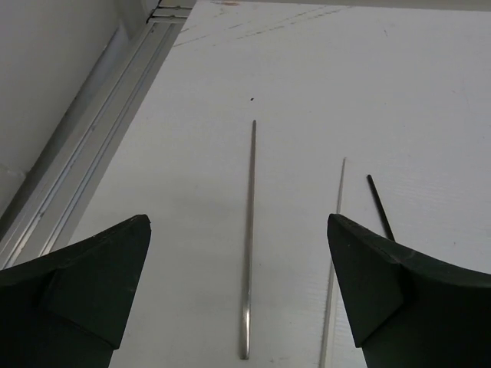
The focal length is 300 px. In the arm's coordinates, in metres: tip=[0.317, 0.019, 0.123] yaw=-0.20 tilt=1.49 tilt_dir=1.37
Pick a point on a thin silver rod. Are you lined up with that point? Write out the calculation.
Thin silver rod: pixel (244, 348)
Where the gripper would land if it went straight down: (248, 287)
Error right in the picture ~ -0.003 m
Error up in the picture ~ -0.044 m
Picture right, in the arm's axes = (cos(yaw), sin(yaw)) = (cos(-0.20), sin(-0.20)) = (0.980, -0.199)
Picture up, in the arm's axes = (-sin(yaw), cos(yaw)) = (0.199, 0.980)
Move = error right * picture right + error up * picture up = -0.003 * (0.980, -0.199) + (-0.044) * (0.199, 0.980) = (-0.012, -0.043) m
Goal = tip + move = (0.317, 0.019) + (-0.012, -0.043) = (0.305, -0.024) m
Length of the move = sqrt((-0.012)**2 + (-0.043)**2) = 0.045 m
Lined up (within 0.02 m)? 0.045 >= 0.02, so no
